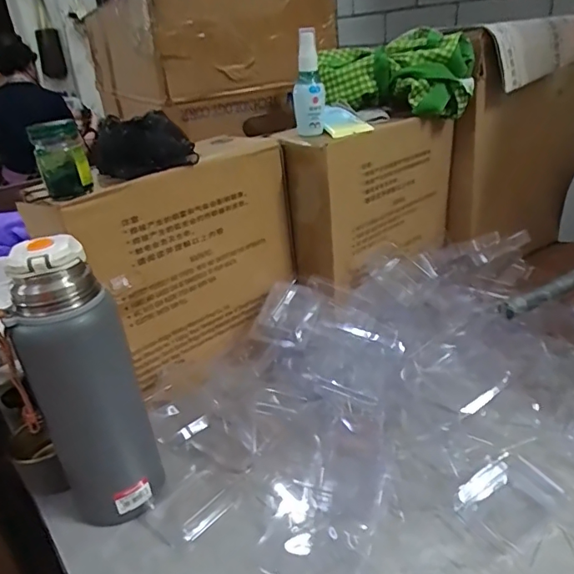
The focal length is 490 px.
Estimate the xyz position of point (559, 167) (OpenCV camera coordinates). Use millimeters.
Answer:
(493, -217, 886)

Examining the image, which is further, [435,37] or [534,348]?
[435,37]

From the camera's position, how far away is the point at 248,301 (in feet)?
2.12

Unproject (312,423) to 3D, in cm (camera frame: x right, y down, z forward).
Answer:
(2.6, 14.1, 50.5)

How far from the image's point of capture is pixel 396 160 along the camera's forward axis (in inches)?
26.20

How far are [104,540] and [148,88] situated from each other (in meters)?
0.84

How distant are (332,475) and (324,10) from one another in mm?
714

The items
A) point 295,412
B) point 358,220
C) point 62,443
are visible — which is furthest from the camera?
point 358,220

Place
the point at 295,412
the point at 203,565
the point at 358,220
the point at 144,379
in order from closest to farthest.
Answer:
the point at 203,565 → the point at 295,412 → the point at 144,379 → the point at 358,220

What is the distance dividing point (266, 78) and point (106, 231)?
0.45 m

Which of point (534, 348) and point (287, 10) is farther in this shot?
point (287, 10)

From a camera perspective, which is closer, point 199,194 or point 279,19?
point 199,194

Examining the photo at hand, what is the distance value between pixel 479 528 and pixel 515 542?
1.12 inches

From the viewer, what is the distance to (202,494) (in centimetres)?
48.0

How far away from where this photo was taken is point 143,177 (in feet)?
1.64

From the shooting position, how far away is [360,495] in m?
0.45

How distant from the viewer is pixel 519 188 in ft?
2.74

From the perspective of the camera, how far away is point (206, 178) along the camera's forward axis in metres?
0.55

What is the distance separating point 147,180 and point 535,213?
0.70 metres

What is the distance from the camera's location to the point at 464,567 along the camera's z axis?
1.275ft

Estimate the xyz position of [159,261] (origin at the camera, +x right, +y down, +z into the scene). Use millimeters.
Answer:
(-141, -28, 542)

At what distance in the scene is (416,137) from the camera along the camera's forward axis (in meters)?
0.68

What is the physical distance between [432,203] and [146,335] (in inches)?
18.67
